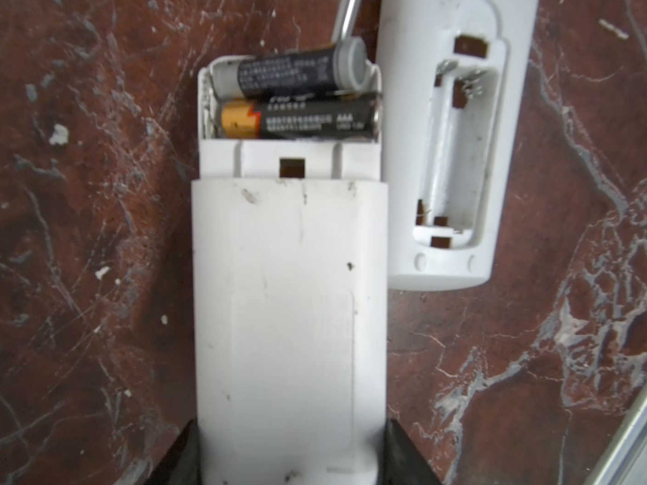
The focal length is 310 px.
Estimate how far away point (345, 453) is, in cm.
8.3
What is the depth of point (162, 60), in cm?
9.7
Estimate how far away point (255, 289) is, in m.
0.080
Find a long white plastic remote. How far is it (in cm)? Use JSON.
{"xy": [458, 144], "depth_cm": 10.4}
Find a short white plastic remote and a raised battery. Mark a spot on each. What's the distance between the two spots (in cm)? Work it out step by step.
Short white plastic remote: pixel (289, 320), depth ≈ 8.0 cm
Raised battery: pixel (286, 73), depth ≈ 7.9 cm
Gap across the image ≈ 5.9 cm
Depth gap = 8.0 − 7.9 = 0.1 cm
Total distance = √(gap across the image² + depth gap²) = √(5.9² + 0.1²) = 5.9 cm
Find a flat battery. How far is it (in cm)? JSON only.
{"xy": [296, 117], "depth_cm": 8.1}
